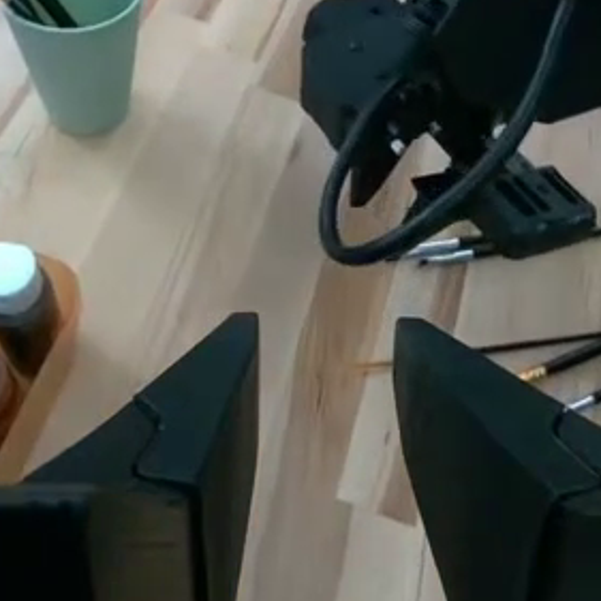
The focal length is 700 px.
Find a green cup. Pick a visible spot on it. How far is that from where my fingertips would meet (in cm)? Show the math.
Where the fingertips would meet: pixel (331, 360), depth: about 11.0 cm
Green cup: pixel (80, 58), depth: about 38.2 cm
Ahead = object depth - fingertip depth = 38.2 - 11.0 = 27.2 cm
Right of the fingertips: about -11.4 cm
Down from the fingertips: about -11.9 cm
Total distance = sqrt(ahead^2 + right^2 + down^2) = sqrt(27.2^2 + (-11.4)^2 + (-11.9)^2) = 31.8 cm
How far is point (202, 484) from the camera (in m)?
0.06
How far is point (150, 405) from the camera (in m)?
0.07
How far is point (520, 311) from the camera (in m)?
0.43
